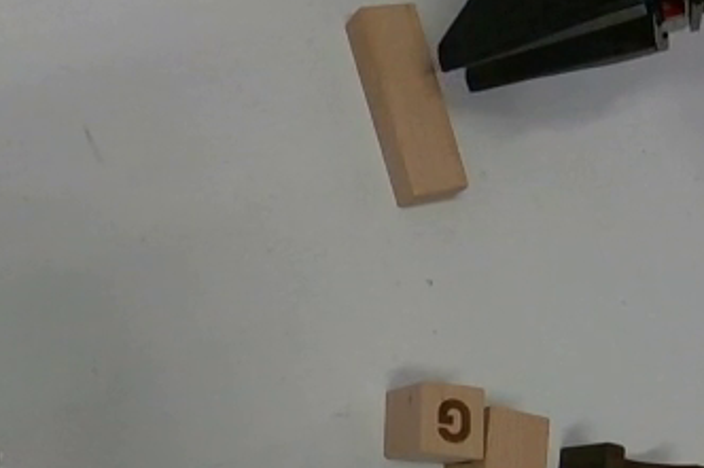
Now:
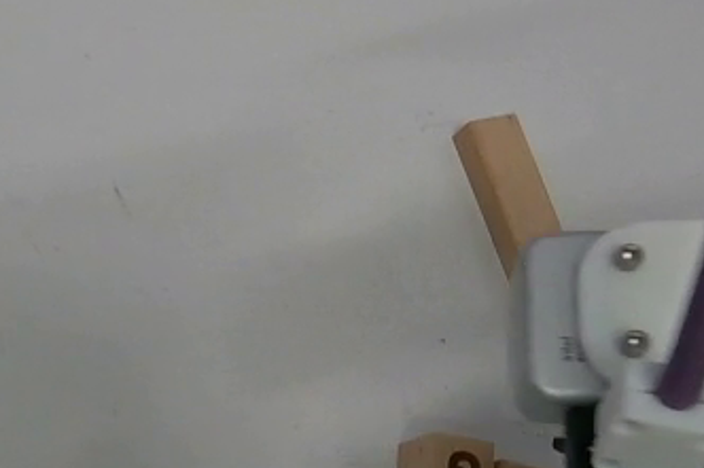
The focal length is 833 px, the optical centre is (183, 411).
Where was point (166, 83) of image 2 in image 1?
[136, 14]
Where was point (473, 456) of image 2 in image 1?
[463, 404]
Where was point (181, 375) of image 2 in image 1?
[162, 329]
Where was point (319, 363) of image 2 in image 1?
[304, 310]
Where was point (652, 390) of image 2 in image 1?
moved
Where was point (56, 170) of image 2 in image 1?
[22, 113]
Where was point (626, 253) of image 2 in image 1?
moved
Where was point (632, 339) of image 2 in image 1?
moved
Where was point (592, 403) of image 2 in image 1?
moved
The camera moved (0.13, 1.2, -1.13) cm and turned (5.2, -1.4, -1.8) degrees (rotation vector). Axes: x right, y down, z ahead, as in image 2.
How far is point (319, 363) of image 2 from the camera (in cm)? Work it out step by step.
Same point in image 1: (304, 310)
Lens distortion: small
With the camera's turn undone = (304, 310) rotated by (-5.2, 1.4, 1.8) degrees = (326, 390)
Disparity in y = 390 − 363 = 27 px
Pixels from centre = 390 − 411 = -21 px
Depth = (focal length × move down − pixels from centre × move ahead) ÷ disparity = (833 × 1.2 − (-21) × (-1.13)) ÷ 27 = (999.6 − 23.73) ÷ 27 = 975.87 ÷ 27 = 36.1 cm
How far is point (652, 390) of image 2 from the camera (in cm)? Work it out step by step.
Same point in image 1: it moved, so can't triangulate
Depth ≈ 15.7 cm
